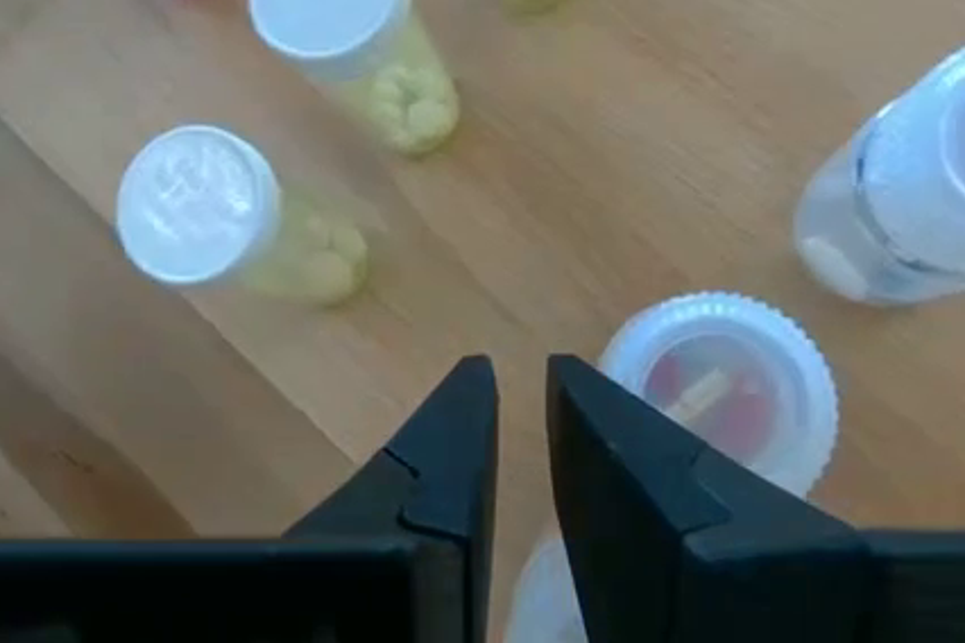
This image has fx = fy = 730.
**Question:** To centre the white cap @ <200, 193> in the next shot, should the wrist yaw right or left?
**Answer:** left

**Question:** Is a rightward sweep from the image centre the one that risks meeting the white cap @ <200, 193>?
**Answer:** no

